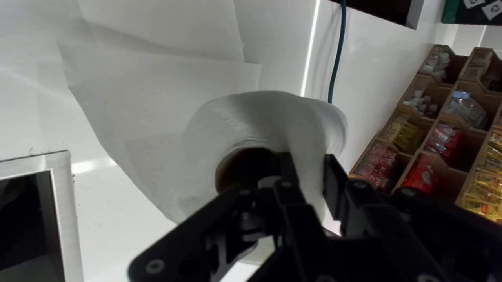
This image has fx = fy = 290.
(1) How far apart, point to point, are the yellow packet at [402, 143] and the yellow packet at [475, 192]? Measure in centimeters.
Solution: Roughly 23.9 centimetres.
